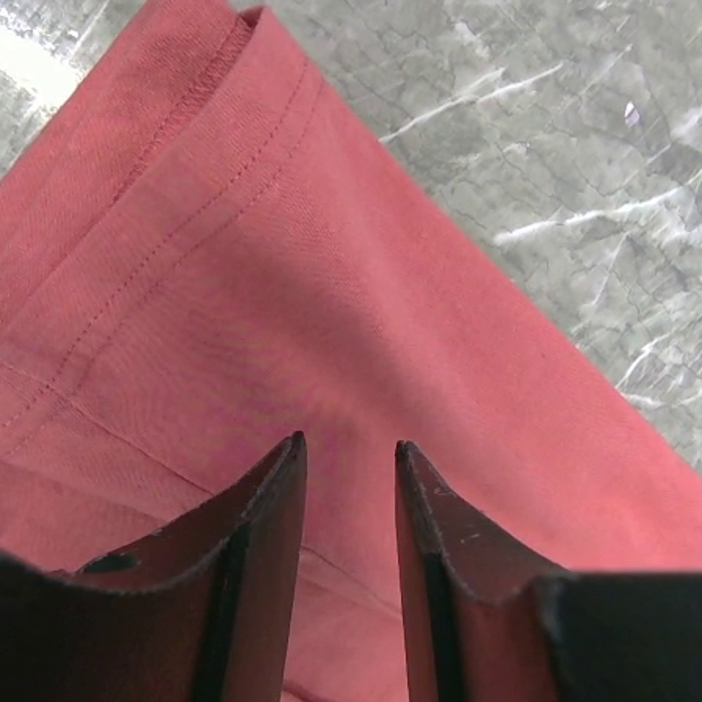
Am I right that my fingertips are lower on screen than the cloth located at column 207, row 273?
Yes.

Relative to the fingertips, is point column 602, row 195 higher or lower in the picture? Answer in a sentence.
In the picture, point column 602, row 195 appears higher than the fingertips.

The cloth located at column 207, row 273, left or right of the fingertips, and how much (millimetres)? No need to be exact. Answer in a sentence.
Lining my fingers up with the cloth located at column 207, row 273 takes a sideways move of 35 millimetres to the left.

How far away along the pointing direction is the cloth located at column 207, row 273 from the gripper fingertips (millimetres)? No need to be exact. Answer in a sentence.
Measured along the approach axis, the fingertips are short of the cloth located at column 207, row 273 by 32 millimetres.

